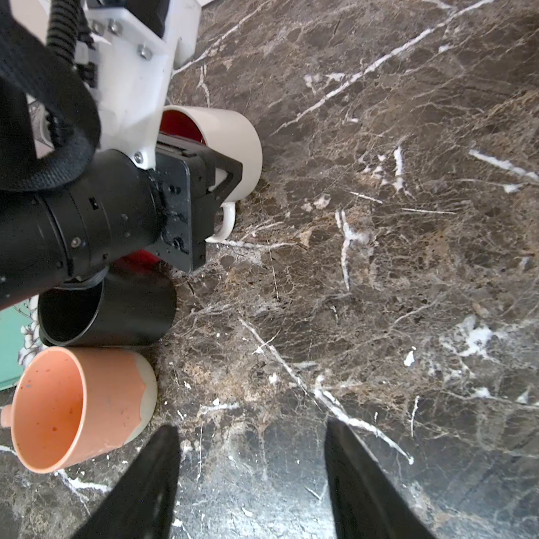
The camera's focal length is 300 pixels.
fingertips—the black mug @ (110,312) distance? approximately 0.195 metres
What is the Euclidean distance from the gripper fingertips to the white mug @ (231,135)? approximately 0.227 metres
